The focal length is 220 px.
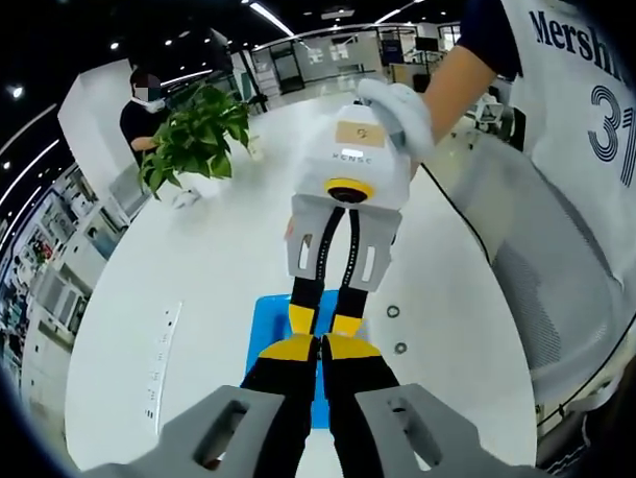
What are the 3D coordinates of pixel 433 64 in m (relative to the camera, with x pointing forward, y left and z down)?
(3.164, -2.534, -3.810)

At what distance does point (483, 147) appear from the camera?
11.96 inches

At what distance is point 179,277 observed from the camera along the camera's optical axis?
0.429 m

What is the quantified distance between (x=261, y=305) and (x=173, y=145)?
1.625ft

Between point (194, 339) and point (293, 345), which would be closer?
point (293, 345)

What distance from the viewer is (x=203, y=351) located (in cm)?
29.3

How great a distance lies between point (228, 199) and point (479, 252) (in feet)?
2.076

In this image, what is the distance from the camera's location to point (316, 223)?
16.5 centimetres

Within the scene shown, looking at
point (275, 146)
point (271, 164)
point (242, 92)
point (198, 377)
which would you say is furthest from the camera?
point (242, 92)

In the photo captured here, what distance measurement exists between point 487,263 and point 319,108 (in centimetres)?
121.7

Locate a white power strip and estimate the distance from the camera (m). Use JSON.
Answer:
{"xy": [160, 374], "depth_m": 0.264}

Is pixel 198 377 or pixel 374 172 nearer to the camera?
pixel 374 172

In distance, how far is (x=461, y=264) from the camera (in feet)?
0.970

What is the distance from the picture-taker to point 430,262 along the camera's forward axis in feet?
1.038

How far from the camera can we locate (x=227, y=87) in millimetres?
4290

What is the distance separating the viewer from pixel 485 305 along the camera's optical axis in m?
0.239

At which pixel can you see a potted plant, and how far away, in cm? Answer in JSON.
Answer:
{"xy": [194, 140], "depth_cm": 44.7}

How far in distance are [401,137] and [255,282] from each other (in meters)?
0.336

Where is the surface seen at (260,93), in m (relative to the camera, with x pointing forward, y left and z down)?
(1.476, 0.476, -1.192)
